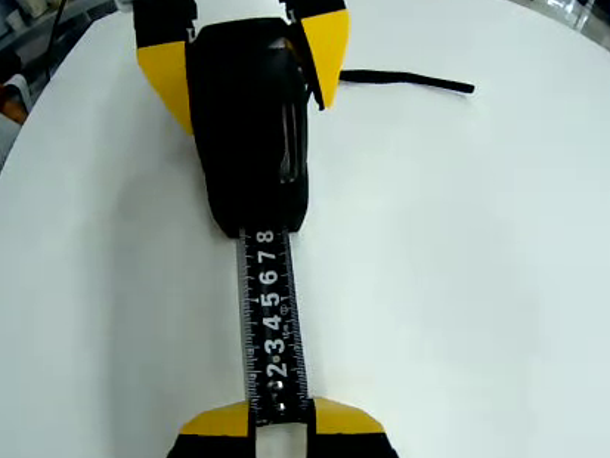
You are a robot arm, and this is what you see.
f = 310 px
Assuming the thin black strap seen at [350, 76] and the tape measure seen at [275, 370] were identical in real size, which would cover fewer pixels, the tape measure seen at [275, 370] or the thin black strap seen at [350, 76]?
the thin black strap

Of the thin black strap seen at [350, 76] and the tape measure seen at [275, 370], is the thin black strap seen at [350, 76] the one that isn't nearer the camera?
yes

